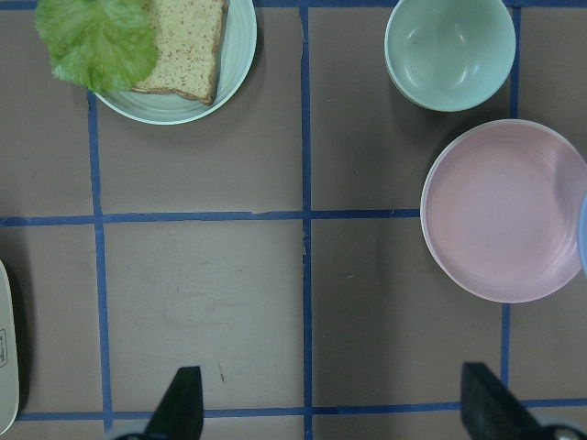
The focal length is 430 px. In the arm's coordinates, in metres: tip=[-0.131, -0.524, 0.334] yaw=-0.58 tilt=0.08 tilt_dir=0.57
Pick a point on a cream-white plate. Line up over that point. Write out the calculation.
Cream-white plate: at (149, 109)
Where the gripper would land: (299, 259)
Offset right in the image ≈ -0.164 m
Offset up in the image ≈ 0.174 m
Image right, in the arm's axes = (cos(yaw), sin(yaw)) = (cos(-0.58), sin(-0.58)) = (0.836, -0.548)
Image up, in the arm's axes = (-sin(yaw), cos(yaw)) = (0.548, 0.836)
Move = offset right × image right + offset up × image up = -0.164 × (0.836, -0.548) + 0.174 × (0.548, 0.836) = (-0.042, 0.235) m
Target = tip + move = (-0.131, -0.524) + (-0.042, 0.235) = (-0.173, -0.289) m
Distance to move = √((-0.042)² + 0.235²) = 0.239 m
Lined up to begin with (within 0.02 m)? 0.239 ≥ 0.02, so no
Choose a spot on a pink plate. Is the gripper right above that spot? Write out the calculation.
Pink plate: at (506, 187)
Where the gripper would land: (299, 259)
Offset right in the image ≈ 0.245 m
Offset up in the image ≈ 0.080 m
Image right, in the arm's axes = (cos(yaw), sin(yaw)) = (cos(-0.58), sin(-0.58)) = (0.836, -0.548)
Image up, in the arm's axes = (-sin(yaw), cos(yaw)) = (0.548, 0.836)
Move = offset right × image right + offset up × image up = 0.245 × (0.836, -0.548) + 0.080 × (0.548, 0.836) = (0.249, -0.067) m
Target = tip + move = (-0.131, -0.524) + (0.249, -0.067) = (0.118, -0.591) m
Distance to move = √(0.249² + (-0.067)²) = 0.258 m
Lined up (within 0.02 m)? 0.258 ≥ 0.02, so no
